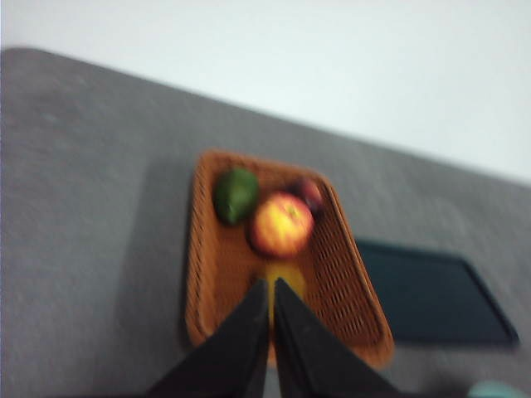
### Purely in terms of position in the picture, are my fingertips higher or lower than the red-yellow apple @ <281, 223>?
Lower

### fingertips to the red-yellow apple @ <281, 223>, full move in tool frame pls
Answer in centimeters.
1.0 cm to the right / 9.9 cm down / 27.4 cm forward

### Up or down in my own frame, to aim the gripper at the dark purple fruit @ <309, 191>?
Down

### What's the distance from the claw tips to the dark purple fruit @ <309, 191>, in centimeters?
35.8 cm

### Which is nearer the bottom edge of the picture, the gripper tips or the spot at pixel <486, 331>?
The spot at pixel <486, 331>

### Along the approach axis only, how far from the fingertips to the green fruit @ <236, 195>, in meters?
0.315 m

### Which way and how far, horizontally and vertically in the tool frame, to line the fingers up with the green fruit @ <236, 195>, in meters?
0.044 m to the left / 0.080 m down

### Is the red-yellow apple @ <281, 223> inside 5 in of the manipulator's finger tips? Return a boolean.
False

